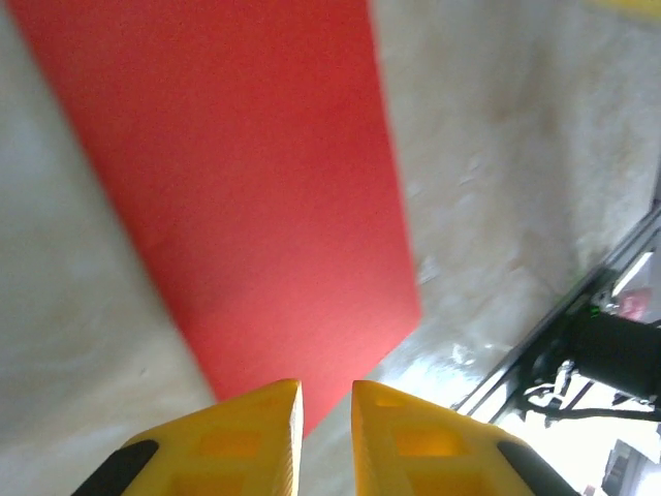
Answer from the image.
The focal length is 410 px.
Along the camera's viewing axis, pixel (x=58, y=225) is 88 mm out.
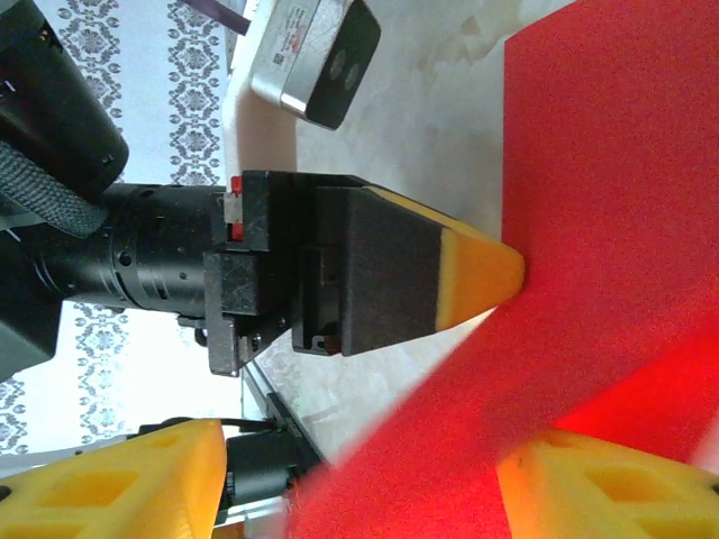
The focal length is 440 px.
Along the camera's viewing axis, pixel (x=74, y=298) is 184 mm out.
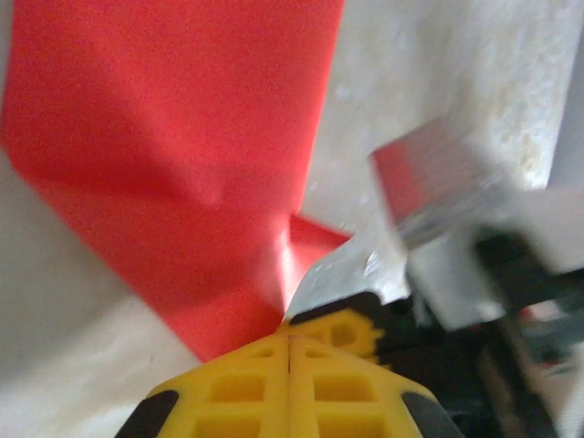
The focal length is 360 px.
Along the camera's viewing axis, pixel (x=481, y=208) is 67 mm out.
